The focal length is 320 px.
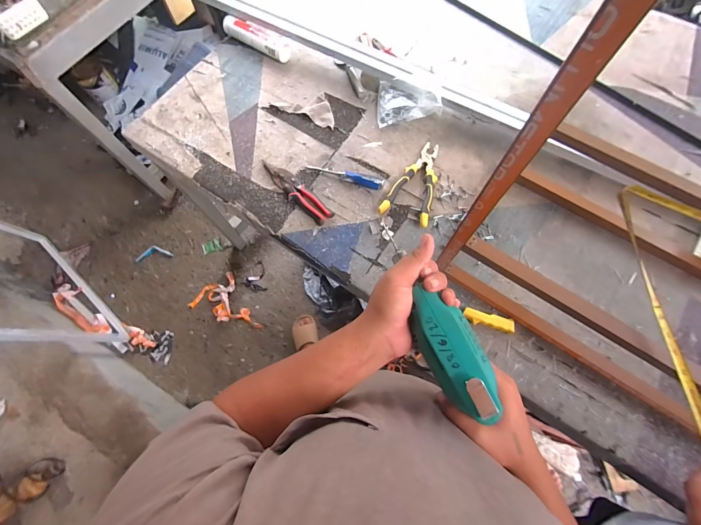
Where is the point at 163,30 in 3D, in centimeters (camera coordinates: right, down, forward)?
(-106.3, -132.4, 181.1)

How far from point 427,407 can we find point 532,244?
523 millimetres

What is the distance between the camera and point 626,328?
0.477 metres

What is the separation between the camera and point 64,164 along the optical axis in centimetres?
176.0

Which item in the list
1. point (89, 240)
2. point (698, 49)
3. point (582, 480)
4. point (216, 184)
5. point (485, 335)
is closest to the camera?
point (485, 335)

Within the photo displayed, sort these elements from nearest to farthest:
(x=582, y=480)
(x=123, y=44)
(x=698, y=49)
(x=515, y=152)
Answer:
(x=515, y=152) → (x=698, y=49) → (x=582, y=480) → (x=123, y=44)

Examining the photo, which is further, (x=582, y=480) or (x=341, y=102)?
(x=582, y=480)

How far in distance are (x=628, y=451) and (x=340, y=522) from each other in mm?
662

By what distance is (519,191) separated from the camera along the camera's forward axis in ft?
2.470

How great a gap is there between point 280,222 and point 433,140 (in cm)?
44.7

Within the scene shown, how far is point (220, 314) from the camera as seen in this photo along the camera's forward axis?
145.5 centimetres

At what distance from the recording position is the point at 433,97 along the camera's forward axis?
0.757m

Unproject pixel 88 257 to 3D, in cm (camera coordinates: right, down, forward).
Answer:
(-126.1, -2.7, 153.5)

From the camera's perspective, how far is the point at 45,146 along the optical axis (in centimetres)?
178.9

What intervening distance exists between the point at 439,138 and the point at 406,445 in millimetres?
751

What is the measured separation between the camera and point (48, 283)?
59.98 inches

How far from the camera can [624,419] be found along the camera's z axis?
23.49 inches

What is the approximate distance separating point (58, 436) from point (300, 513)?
1.355m

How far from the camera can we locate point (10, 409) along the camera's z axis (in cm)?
111.5

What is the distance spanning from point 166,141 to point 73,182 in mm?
1349

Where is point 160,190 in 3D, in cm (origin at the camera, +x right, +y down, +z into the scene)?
(-92.3, -35.2, 154.9)

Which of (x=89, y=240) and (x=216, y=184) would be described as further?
(x=89, y=240)

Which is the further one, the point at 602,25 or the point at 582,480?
the point at 582,480
